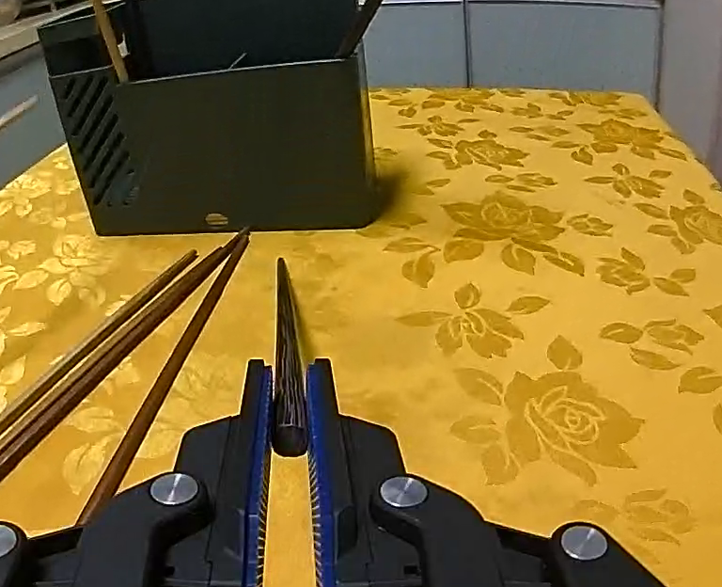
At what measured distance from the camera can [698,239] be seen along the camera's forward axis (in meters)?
0.34

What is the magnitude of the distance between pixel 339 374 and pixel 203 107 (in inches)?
7.39

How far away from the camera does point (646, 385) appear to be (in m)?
0.25

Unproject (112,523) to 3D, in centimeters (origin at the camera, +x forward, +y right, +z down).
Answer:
(6.6, -3.1, 3.0)

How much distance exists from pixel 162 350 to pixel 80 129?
17.8cm

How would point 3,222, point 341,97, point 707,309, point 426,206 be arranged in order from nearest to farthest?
point 707,309
point 341,97
point 426,206
point 3,222

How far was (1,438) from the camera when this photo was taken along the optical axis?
0.24m

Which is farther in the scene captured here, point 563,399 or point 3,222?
point 3,222

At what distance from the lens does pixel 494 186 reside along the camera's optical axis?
41.6 centimetres

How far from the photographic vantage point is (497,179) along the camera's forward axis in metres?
0.42

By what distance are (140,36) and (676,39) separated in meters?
0.91

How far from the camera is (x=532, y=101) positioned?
0.57 m

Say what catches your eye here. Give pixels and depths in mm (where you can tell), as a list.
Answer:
- yellow tablecloth (576, 328): 285 mm
- holder (238, 150): 354 mm
- dark chopstick (287, 338)

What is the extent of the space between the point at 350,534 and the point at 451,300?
0.812ft

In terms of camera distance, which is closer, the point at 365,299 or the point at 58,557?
the point at 58,557

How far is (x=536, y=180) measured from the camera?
16.48 inches

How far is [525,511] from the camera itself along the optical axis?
8.04 inches

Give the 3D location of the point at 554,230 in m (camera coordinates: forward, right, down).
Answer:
(0.359, 0.126, -0.038)
